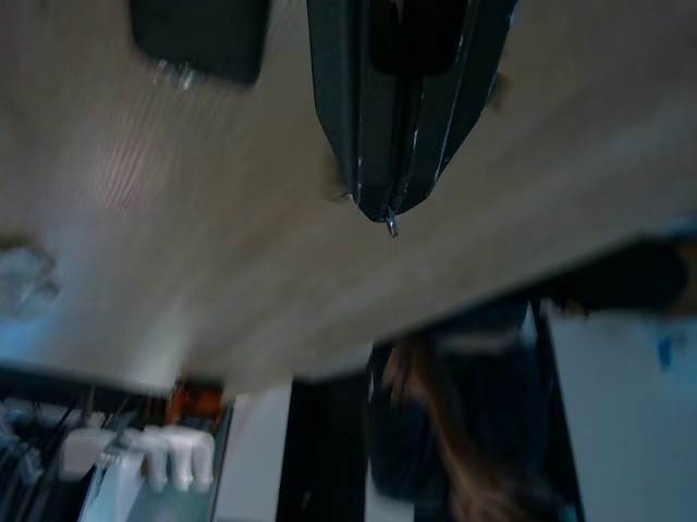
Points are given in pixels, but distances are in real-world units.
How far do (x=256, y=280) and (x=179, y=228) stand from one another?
0.348ft

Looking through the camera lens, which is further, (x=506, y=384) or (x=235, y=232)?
(x=506, y=384)

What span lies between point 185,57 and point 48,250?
0.295m

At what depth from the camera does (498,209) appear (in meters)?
0.343

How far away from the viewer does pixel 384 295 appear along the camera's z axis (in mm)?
485

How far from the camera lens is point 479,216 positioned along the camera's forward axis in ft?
1.158

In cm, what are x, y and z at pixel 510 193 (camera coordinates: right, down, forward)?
(12.2, -5.3, 32.5)

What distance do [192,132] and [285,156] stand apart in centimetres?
6.2

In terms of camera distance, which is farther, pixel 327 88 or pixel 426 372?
pixel 426 372

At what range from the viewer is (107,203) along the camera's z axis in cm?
35.1

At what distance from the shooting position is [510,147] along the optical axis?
0.286 meters

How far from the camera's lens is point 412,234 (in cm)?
37.9

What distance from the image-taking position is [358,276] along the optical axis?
1.476 ft

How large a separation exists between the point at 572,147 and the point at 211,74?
0.227 metres

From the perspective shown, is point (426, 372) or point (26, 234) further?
point (426, 372)

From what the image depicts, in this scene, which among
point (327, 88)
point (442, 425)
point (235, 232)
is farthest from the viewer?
point (442, 425)

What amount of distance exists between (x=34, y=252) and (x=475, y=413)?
79.1 centimetres

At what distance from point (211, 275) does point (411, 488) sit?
0.632m

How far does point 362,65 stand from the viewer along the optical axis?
0.065 metres

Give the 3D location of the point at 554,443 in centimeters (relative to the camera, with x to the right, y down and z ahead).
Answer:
(41.9, 36.0, 87.2)

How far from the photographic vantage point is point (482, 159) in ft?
0.973

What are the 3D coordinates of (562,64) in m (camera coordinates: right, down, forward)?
(0.116, -0.108, 0.234)

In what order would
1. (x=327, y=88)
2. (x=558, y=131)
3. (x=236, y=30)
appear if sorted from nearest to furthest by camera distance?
(x=327, y=88) → (x=236, y=30) → (x=558, y=131)
